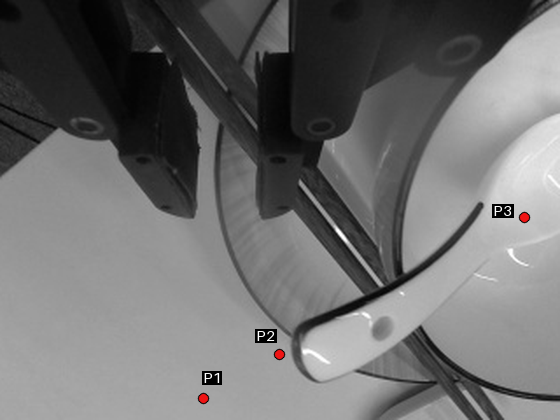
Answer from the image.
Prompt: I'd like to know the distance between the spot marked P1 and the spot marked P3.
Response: About 17.5 centimetres.

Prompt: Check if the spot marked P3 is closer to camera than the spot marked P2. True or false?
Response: true

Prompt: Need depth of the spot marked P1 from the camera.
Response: About 20.5 centimetres.

